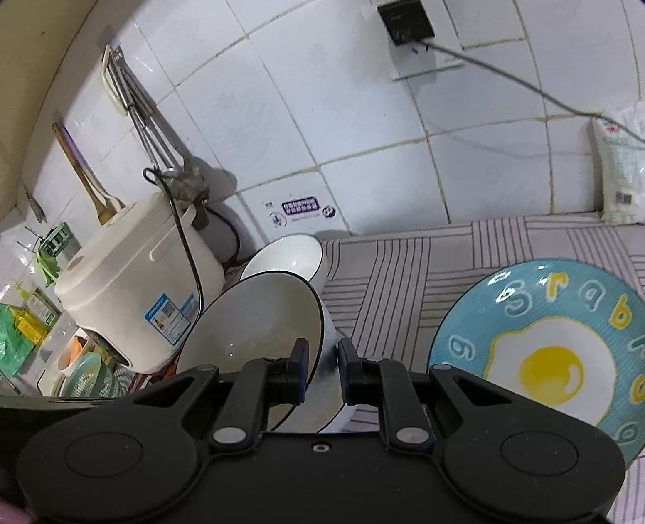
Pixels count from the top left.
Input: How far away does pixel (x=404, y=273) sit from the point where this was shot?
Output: 14.4 inches.
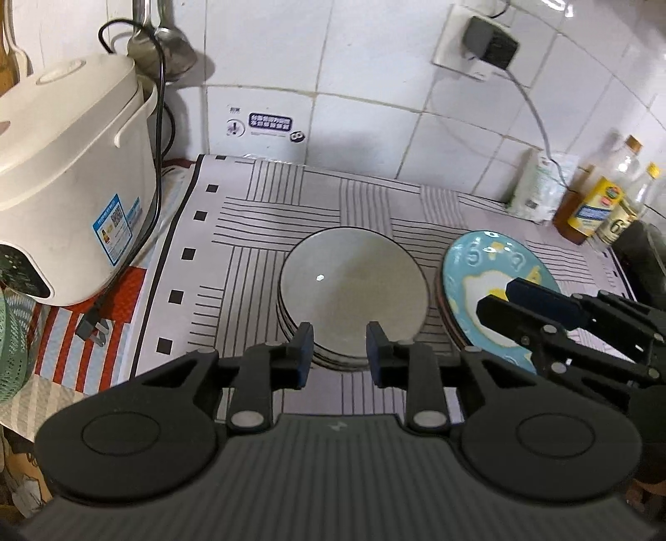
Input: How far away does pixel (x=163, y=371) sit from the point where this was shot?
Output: 3.0 inches.
